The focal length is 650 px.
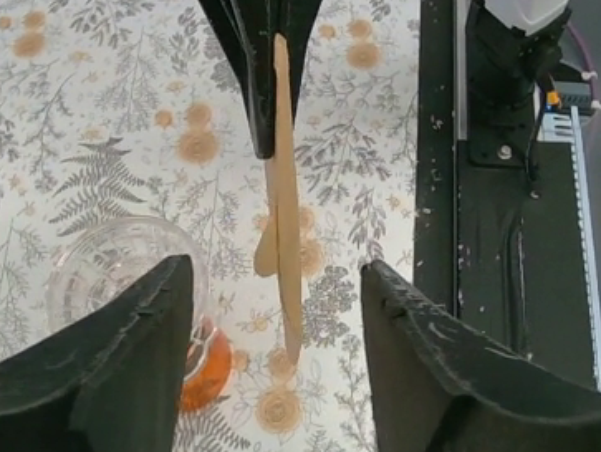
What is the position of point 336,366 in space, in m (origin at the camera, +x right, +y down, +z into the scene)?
(0.033, 0.127, 0.594)

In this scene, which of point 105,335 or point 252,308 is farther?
point 252,308

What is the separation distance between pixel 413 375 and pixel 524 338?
54.5cm

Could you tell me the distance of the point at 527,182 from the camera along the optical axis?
2.175 ft

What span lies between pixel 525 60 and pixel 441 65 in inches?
6.44

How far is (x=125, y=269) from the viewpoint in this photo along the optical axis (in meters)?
0.453

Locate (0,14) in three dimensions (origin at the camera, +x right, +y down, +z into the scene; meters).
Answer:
(-0.379, -0.268, 0.789)

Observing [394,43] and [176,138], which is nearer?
[176,138]

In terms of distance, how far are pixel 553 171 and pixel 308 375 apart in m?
0.327

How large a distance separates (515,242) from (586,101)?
190mm

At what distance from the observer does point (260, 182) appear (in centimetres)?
67.6

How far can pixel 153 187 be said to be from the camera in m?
0.677

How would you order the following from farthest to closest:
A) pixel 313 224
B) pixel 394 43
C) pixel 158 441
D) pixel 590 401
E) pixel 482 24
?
pixel 394 43
pixel 313 224
pixel 482 24
pixel 158 441
pixel 590 401

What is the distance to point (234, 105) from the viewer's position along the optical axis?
72.0 cm

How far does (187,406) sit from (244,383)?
54 millimetres

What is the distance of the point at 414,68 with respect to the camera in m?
0.736

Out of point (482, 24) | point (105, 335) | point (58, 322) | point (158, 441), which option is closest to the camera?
point (105, 335)

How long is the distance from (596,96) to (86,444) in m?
0.746

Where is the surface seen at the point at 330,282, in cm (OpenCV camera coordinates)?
(2.8, 5.4, 62.9)

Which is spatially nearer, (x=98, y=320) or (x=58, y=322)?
(x=98, y=320)

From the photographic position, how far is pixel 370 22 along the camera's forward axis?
2.520 feet

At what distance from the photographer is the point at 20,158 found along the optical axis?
0.697m

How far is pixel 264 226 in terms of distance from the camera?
655 millimetres
